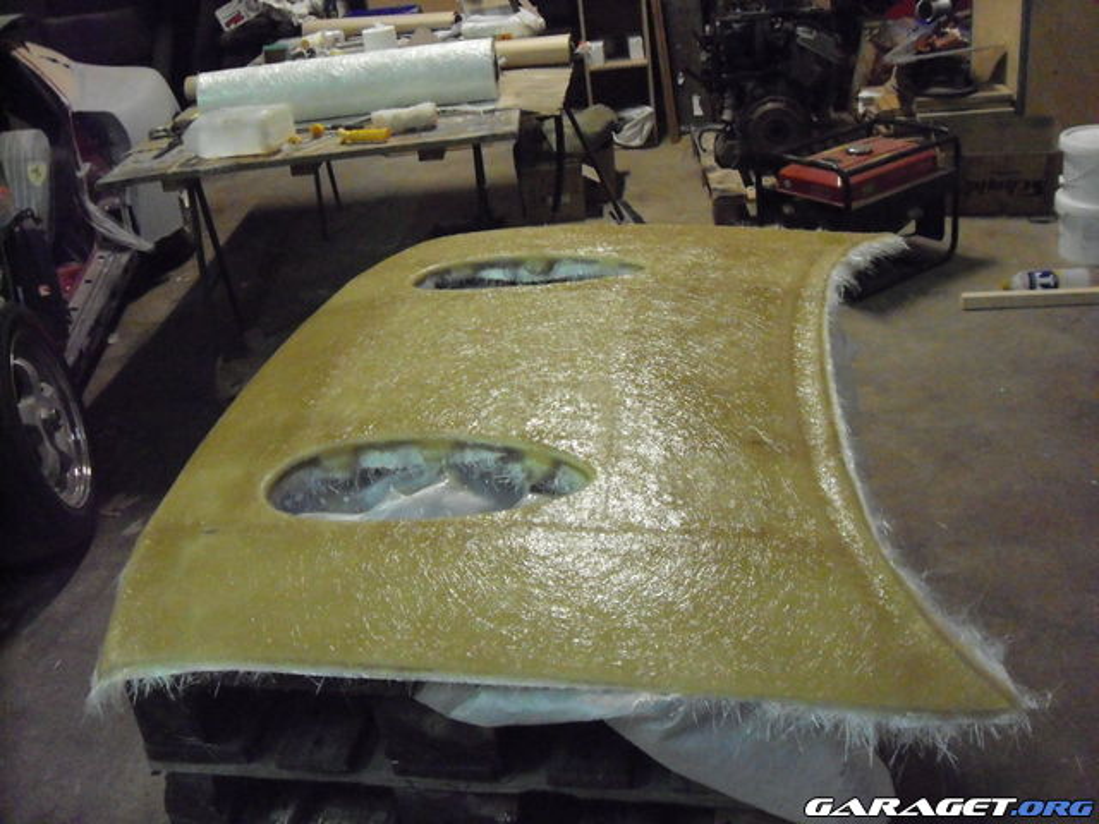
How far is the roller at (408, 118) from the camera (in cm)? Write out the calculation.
Edge pixels: (371, 124), (439, 112)
True size ≈ 22.0 cm
Apparent size = √((439 − 371)² + (124 − 112)²) = 69 px
Focal length ≈ 1180 px
Distance = focal length × true size / apparent size = 1180 × 22.0 / 69 = 376.2 cm
